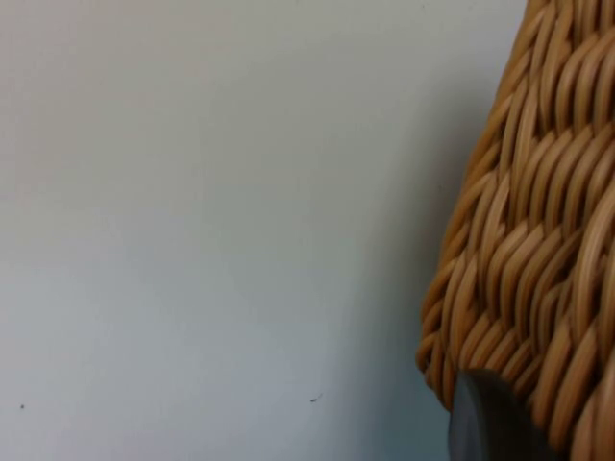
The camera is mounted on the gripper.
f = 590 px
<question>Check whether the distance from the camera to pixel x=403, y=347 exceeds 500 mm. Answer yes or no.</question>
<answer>No.</answer>
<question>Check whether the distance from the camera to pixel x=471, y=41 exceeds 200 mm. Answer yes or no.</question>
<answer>Yes.</answer>
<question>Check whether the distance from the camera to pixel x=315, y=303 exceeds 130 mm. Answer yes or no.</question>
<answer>Yes.</answer>
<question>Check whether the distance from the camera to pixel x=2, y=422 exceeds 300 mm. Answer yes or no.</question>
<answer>No.</answer>
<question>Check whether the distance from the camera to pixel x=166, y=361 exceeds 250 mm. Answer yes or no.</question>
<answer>No.</answer>
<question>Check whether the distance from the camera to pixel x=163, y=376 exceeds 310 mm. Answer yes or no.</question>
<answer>No.</answer>
